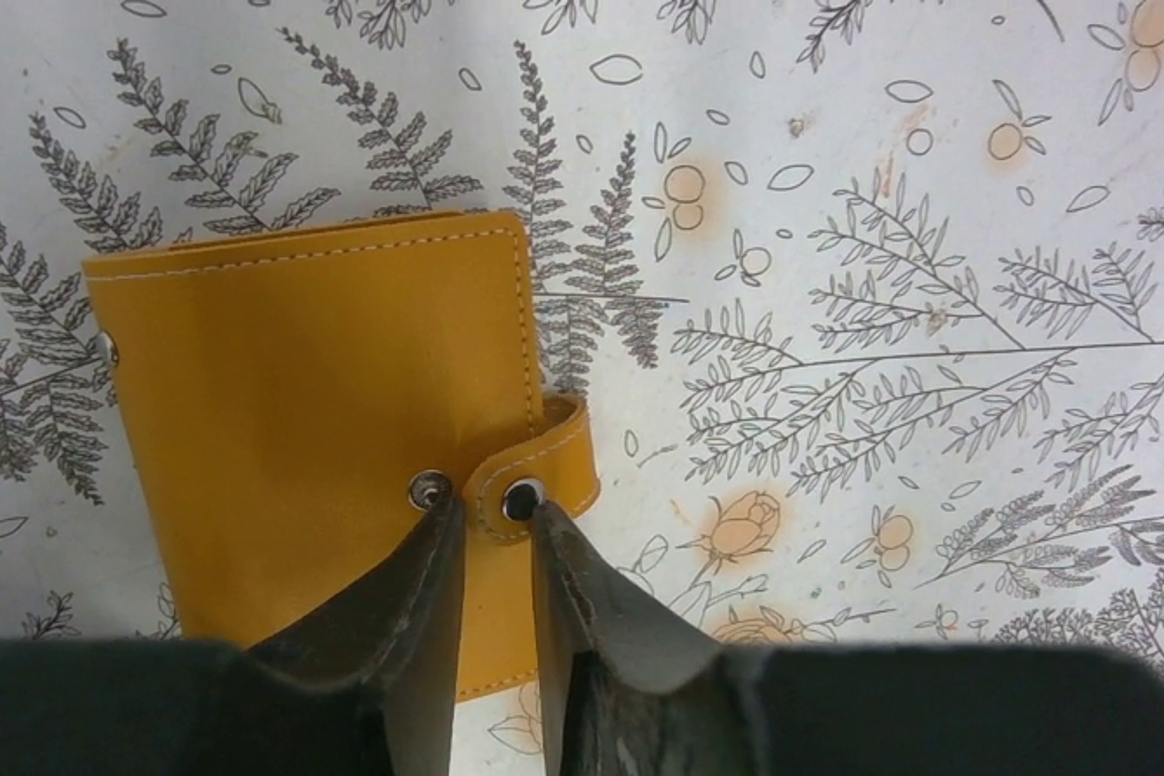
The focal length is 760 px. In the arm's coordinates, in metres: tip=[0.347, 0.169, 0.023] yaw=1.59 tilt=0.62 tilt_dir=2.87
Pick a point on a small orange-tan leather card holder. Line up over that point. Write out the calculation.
Small orange-tan leather card holder: pixel (327, 373)
Spot straight below the gripper: (497, 518)
Offset right in the image ≈ -0.030 m
Offset up in the image ≈ 0.031 m
Image right, in the arm's axes = (cos(yaw), sin(yaw)) = (cos(1.59), sin(1.59)) = (-0.019, 1.000)
Image up, in the arm's axes = (-sin(yaw), cos(yaw)) = (-1.000, -0.019)
Move = offset right × image right + offset up × image up = -0.030 × (-0.019, 1.000) + 0.031 × (-1.000, -0.019) = (-0.030, -0.031) m
Goal = tip + move = (0.347, 0.169) + (-0.030, -0.031) = (0.317, 0.138) m
Distance to move = √((-0.030)² + (-0.031)²) = 0.043 m
Lined up before moving (within 0.02 m)? 0.043 ≥ 0.02, so no
